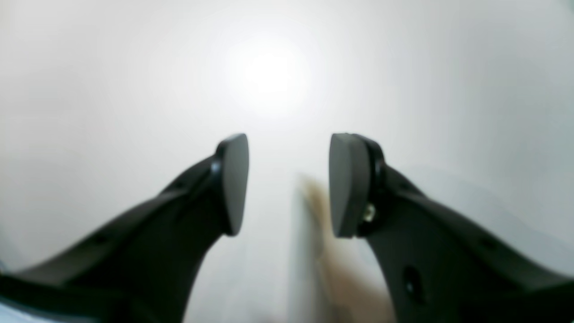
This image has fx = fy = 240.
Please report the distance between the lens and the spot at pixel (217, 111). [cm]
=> 18.4 cm
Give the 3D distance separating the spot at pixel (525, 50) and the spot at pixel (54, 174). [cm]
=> 38.5 cm
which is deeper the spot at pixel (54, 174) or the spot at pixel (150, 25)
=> the spot at pixel (54, 174)
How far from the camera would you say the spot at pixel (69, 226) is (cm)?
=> 24.0 cm
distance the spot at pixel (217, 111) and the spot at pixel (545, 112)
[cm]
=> 19.8 cm
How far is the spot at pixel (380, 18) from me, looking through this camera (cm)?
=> 14.6 cm
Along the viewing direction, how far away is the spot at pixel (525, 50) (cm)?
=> 12.6 cm
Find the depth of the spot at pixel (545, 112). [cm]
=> 12.5 cm
